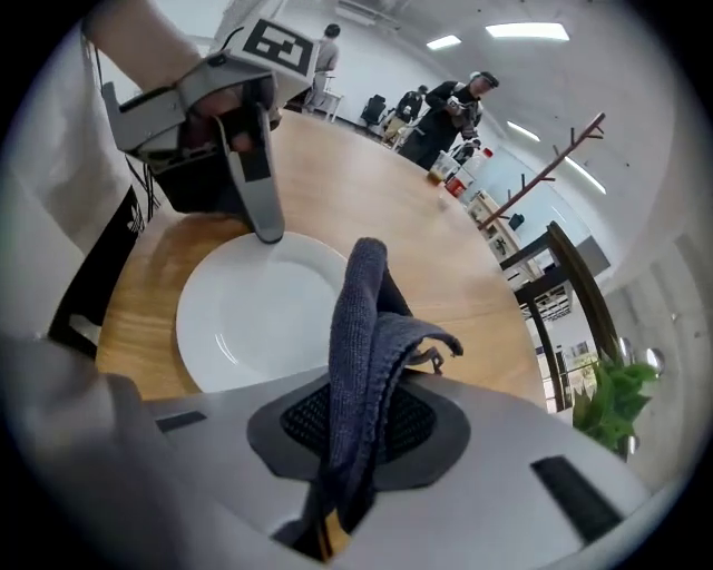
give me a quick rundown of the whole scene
A fisheye view over a wooden table with a white plate on it and a dark blue-grey cloth held at the near gripper. A second gripper with a black and white marker is at the upper left. Behind the table there are people in a bright room with ceiling lights, a wooden rack with pegs, and a green plant off to the right.
depth of the spot at <458, 259>
(in cm) Answer in JSON.
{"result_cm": 31.6}
Estimate the distance between the camera and the spot at <446, 371>. (in cm) Answer in JSON.
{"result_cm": 16.7}
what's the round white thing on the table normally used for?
Serving or holding food
between the plate @ <262, 317> and the cloth @ <362, 335> which is further from camera
Answer in JSON.
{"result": "plate"}
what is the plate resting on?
The plate is on the wooden table.
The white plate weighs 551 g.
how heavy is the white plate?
The white plate weighs 551 g.
